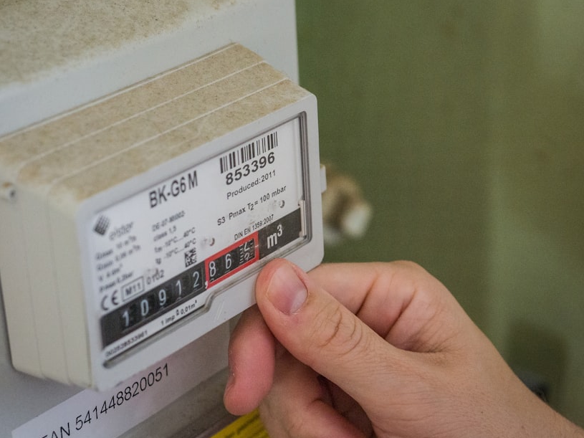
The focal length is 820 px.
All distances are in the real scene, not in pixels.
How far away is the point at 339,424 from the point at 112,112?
0.93 ft

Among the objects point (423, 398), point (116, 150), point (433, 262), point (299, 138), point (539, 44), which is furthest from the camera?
point (433, 262)

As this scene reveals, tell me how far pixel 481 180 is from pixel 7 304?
0.46 m

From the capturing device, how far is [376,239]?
849 millimetres

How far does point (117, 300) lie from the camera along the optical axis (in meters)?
0.36

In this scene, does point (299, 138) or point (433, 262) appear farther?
point (433, 262)

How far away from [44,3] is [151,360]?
0.60 ft

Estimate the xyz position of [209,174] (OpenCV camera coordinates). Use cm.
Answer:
(-4, -2, 39)

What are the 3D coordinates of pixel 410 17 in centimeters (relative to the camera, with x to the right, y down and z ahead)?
(10, -17, 71)

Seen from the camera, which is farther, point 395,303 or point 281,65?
point 395,303

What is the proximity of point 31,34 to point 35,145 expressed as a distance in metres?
0.06

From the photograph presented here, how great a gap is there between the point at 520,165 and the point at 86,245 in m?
0.46

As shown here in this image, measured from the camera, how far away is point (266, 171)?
419 mm

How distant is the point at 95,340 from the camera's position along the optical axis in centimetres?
35

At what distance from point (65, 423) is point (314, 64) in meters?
0.47

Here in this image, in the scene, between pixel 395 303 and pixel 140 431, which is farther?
pixel 395 303

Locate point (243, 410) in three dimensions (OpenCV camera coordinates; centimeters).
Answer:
(-3, 12, 50)

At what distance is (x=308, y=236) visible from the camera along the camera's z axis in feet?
1.50

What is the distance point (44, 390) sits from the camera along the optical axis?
423mm

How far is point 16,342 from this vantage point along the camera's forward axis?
39cm

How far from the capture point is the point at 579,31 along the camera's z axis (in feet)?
2.03

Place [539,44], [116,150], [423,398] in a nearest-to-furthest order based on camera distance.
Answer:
[116,150] → [423,398] → [539,44]

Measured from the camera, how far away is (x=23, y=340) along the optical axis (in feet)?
1.27
